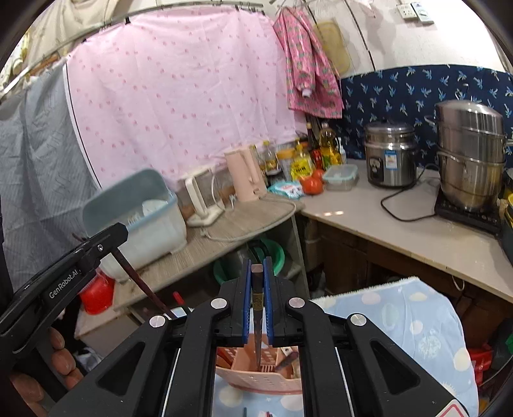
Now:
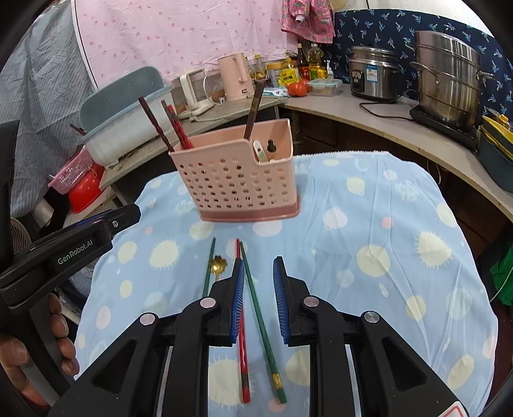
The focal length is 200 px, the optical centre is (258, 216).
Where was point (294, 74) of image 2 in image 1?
[307, 165]
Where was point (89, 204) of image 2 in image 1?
[103, 310]
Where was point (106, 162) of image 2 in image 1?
[115, 276]
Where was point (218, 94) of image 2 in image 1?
[228, 191]
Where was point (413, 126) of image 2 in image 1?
[438, 225]
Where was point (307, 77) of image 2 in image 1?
[320, 162]
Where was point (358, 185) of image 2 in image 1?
hidden
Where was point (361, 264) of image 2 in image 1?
out of view
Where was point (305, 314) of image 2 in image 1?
on the gripper
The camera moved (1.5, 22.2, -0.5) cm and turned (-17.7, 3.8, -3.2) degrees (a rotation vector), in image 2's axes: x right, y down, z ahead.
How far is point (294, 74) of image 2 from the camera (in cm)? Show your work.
Match in image 1: (307, 165)
Lens distortion: too large to triangulate
Depth: about 83.5 cm
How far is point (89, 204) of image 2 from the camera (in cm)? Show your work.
Match in image 1: (103, 310)
Lens distortion: too large to triangulate
Depth: about 61.7 cm
